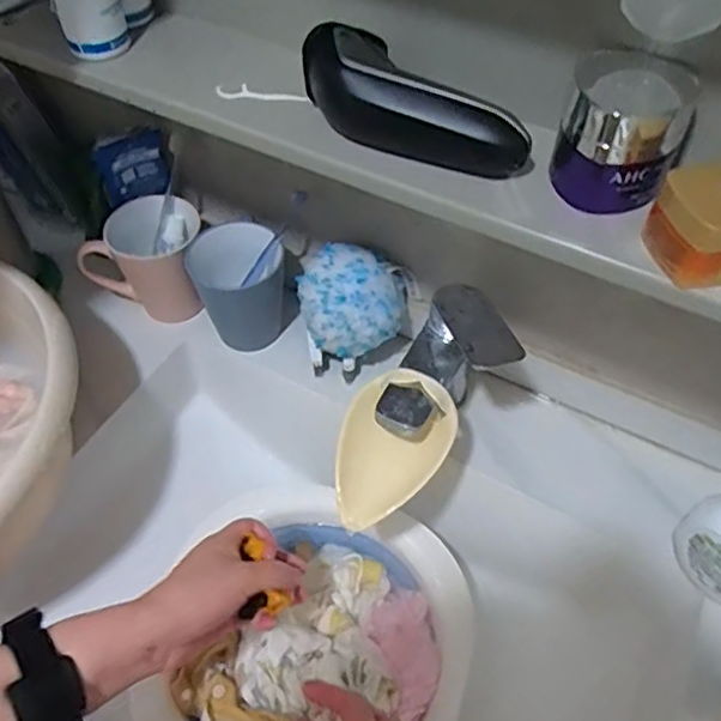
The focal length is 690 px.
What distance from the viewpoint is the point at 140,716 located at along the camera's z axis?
53.0 centimetres

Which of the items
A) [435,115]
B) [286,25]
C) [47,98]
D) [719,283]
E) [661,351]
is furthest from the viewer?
[47,98]

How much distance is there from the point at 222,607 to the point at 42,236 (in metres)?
0.596

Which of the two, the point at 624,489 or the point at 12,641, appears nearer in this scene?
the point at 12,641

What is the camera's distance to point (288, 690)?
0.560 meters

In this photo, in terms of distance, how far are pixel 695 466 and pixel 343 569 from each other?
33.0 cm

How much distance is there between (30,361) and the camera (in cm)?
62.8

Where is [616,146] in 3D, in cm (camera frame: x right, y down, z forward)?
(14.2, -11.9, 38.1)

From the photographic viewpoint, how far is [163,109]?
0.494 meters

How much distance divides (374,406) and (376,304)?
115mm

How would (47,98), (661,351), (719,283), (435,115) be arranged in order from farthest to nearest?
(47,98)
(661,351)
(435,115)
(719,283)

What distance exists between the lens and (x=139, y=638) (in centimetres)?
41.8

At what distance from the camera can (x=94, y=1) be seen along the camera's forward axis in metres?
0.486

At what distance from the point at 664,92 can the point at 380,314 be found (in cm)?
29.4

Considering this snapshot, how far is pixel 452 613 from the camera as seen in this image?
0.592 m

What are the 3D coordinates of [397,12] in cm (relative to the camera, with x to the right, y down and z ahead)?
(2.9, -27.7, 54.6)

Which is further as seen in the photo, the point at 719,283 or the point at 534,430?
the point at 534,430

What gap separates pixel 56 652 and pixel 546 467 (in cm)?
44.3

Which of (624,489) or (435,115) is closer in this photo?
(435,115)

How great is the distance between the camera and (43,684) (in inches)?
15.02

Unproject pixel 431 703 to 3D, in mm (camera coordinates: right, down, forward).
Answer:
(58, 279, 558)

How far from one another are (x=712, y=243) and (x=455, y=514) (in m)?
0.398

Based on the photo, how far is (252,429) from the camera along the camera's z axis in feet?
2.523
